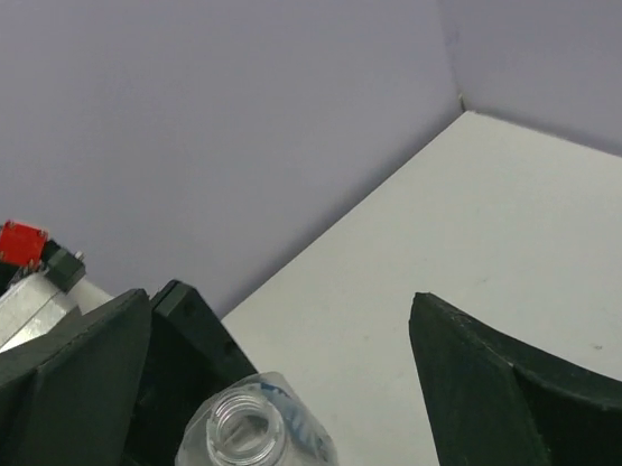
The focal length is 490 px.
- What distance separates the spot at <510, 54> from the spot at <161, 309>?
a: 14.6 in
b: 7.4 in
c: 56.2 in
d: 28.6 in
- d: 28.6 in
- What's the z-distance of the spot at <486, 164> from the camera?
a: 22.1 in
b: 32.7 in
c: 48.5 in
d: 14.9 in
- b: 32.7 in
- From the camera, how far is the spot at <514, 383>?
a: 3.2 in
b: 1.7 in
- a: 3.2 in
- Can you tell me which is farther away, the spot at <510, 54> or the spot at <35, 375>?
a: the spot at <510, 54>
b: the spot at <35, 375>
- a: the spot at <510, 54>
- Which has the lower depth value, the spot at <161, 309> or the spot at <66, 225>?
a: the spot at <66, 225>
b: the spot at <161, 309>
- b: the spot at <161, 309>
- distance from camera to the spot at <484, 240>?
a: 28.7 in
b: 46.3 in
c: 74.6 in
- a: 28.7 in
